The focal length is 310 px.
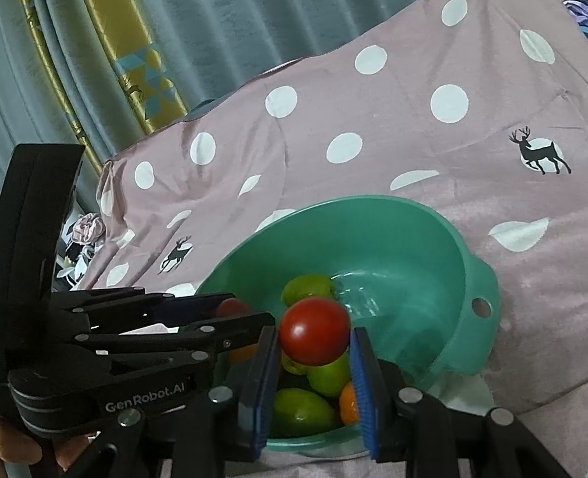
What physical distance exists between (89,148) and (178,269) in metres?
1.023

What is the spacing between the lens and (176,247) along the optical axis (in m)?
0.542

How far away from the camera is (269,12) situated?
0.800 m

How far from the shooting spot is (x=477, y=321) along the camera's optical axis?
4.69 inches

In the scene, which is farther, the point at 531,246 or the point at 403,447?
the point at 531,246

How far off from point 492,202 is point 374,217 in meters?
0.153

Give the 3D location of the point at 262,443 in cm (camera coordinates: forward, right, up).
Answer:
(6.9, -1.0, -5.4)

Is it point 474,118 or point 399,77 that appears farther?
point 399,77

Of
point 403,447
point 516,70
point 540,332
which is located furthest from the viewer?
point 516,70

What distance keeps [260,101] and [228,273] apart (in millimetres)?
461

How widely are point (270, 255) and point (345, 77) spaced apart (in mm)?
433

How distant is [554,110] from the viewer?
29.6cm

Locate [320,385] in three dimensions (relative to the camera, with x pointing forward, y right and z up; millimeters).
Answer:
(180, 16, -93)

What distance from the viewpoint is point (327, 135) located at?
0.549 meters

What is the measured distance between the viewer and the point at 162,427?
0.219 ft

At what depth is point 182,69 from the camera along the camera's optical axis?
3.033 ft

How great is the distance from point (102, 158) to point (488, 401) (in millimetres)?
1353

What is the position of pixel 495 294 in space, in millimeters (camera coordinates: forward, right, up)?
(130, 102, -27)

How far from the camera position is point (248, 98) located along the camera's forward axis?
60.7cm

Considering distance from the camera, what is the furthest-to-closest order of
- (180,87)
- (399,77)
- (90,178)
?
1. (90,178)
2. (180,87)
3. (399,77)

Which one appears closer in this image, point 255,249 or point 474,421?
point 474,421

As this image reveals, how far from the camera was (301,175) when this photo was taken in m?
0.528

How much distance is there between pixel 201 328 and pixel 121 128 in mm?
1205
